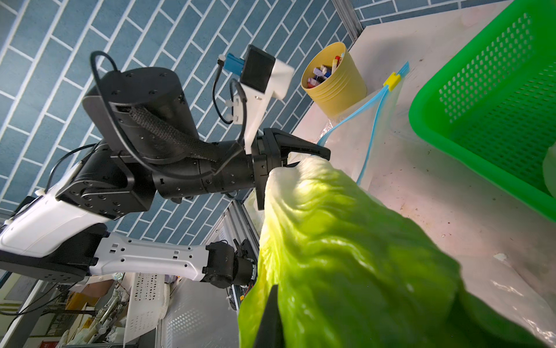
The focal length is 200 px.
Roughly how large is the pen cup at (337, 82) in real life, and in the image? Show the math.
True span: about 14.4 cm
Edge pixels: (315, 56), (355, 103)
Span in the image = sqrt((355 - 315)^2 + (103 - 56)^2) = 62 px
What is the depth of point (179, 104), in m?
0.159
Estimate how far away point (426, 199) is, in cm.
33.0
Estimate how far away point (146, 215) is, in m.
0.650
